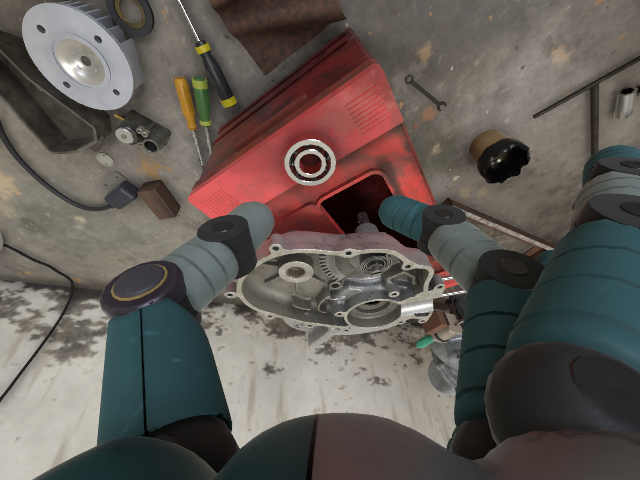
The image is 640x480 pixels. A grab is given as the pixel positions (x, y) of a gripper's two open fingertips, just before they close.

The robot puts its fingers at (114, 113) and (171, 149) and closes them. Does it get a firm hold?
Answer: Yes

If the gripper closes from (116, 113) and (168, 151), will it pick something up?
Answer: Yes

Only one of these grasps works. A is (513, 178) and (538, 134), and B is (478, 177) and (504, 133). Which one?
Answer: B

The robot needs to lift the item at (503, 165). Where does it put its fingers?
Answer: [[475, 174], [523, 137]]

